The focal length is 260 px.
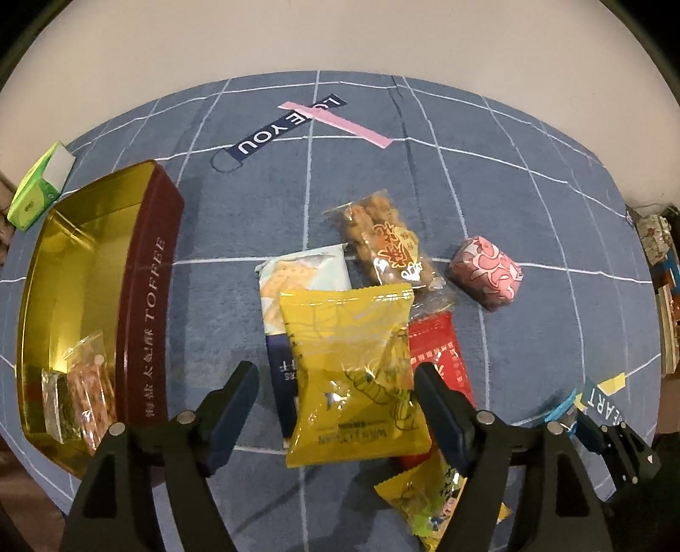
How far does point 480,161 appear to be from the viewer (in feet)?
0.697

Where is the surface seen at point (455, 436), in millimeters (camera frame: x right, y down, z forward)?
(38, 45, 67)

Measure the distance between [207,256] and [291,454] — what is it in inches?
5.60

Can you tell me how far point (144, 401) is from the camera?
11.5cm

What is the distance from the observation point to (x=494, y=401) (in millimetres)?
145

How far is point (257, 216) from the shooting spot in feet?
0.600

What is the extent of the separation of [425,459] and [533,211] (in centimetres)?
24.2

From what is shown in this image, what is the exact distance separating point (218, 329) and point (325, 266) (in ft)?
0.263

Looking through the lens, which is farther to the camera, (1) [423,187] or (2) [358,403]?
(1) [423,187]

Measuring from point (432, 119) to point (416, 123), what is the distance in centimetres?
2.7

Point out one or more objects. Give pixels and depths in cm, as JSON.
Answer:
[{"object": "toffee tin", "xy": [145, 297], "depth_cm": 13.3}]

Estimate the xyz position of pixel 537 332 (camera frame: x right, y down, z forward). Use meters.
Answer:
(0.161, 0.032, 0.160)

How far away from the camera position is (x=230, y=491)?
0.123m

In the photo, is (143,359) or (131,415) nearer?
(131,415)

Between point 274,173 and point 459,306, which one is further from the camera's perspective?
point 274,173

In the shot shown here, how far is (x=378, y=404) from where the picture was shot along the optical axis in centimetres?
11.1

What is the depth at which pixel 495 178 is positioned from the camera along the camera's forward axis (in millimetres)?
206

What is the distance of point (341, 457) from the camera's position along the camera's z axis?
10.7cm
